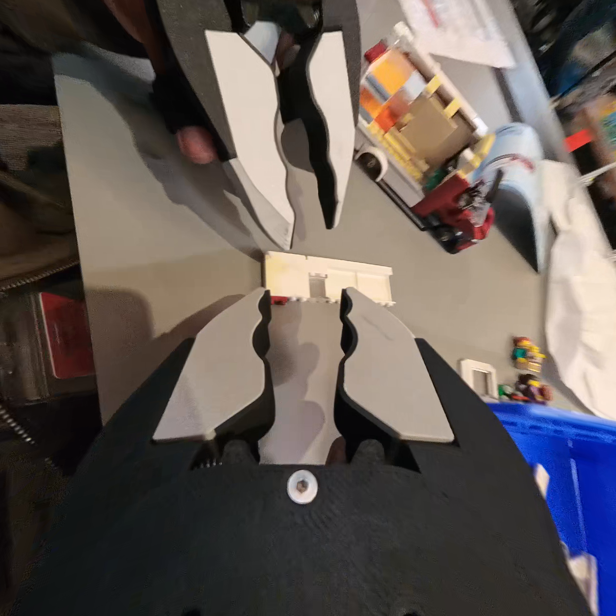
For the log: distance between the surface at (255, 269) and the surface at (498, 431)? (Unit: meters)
0.156 meters.
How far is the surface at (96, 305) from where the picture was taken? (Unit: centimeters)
13.9 centimeters.
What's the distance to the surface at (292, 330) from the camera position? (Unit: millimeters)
183 millimeters.
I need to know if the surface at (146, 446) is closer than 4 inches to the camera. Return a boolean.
True
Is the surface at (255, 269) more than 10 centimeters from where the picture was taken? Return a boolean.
True
